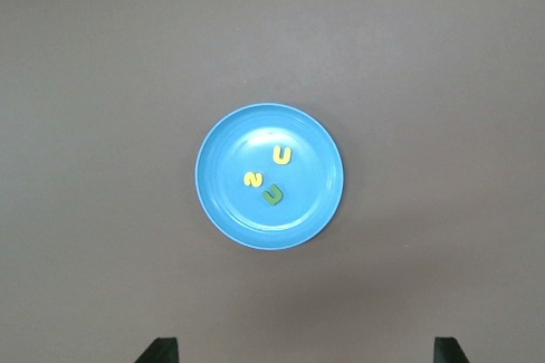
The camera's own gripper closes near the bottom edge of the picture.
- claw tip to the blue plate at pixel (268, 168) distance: 442 millimeters.
